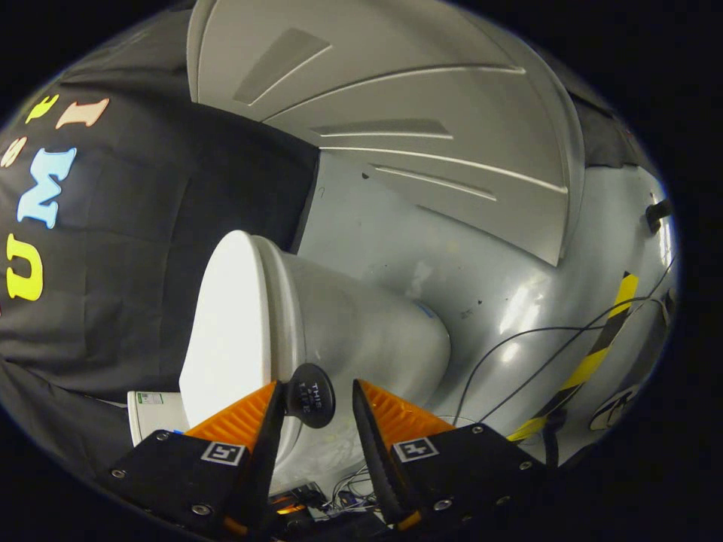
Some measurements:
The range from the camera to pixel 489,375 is 422 mm.
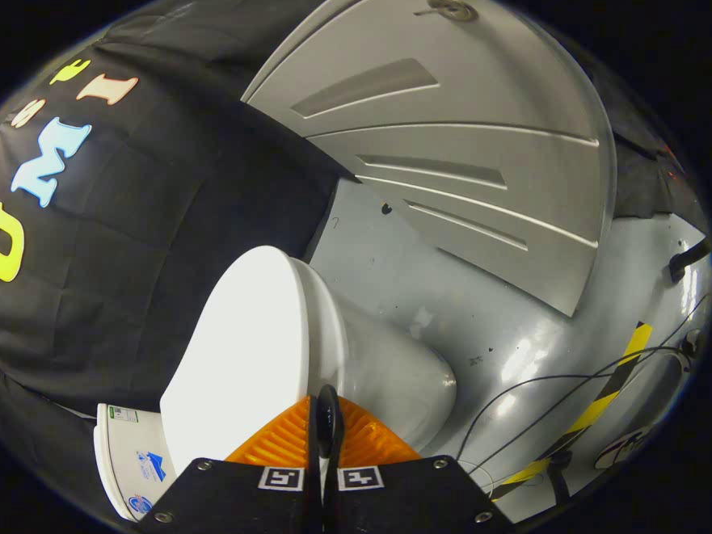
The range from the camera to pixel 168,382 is 806 mm.
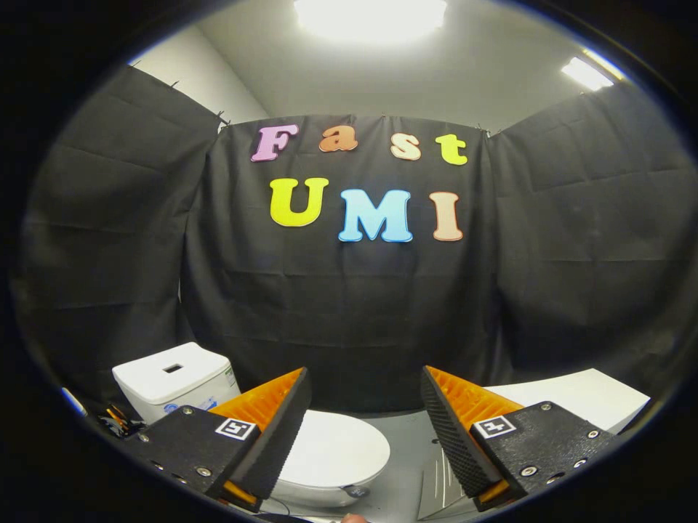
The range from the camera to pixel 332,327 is 1113 mm.
